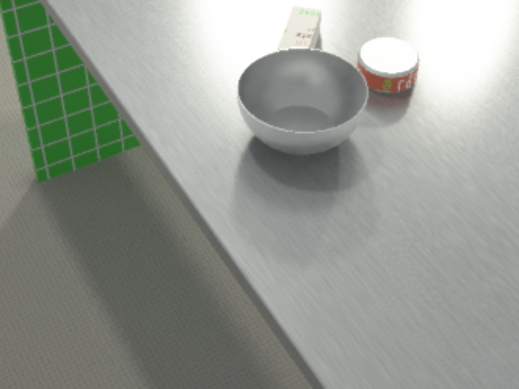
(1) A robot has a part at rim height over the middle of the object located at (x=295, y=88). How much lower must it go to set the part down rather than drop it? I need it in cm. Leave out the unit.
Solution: 6.9
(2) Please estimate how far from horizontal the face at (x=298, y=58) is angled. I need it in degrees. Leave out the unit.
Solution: 82
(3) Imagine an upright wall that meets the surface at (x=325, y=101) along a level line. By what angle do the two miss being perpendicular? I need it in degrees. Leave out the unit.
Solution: 43
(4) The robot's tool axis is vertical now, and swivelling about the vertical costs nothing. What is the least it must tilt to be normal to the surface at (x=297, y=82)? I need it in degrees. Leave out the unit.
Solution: 54
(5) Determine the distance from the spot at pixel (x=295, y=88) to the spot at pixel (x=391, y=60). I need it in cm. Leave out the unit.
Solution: 13.7
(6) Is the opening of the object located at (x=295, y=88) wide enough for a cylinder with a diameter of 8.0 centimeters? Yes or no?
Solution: Yes.
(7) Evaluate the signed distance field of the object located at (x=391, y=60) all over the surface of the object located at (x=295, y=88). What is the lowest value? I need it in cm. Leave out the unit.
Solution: 4.9
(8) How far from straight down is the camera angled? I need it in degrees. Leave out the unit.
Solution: 44
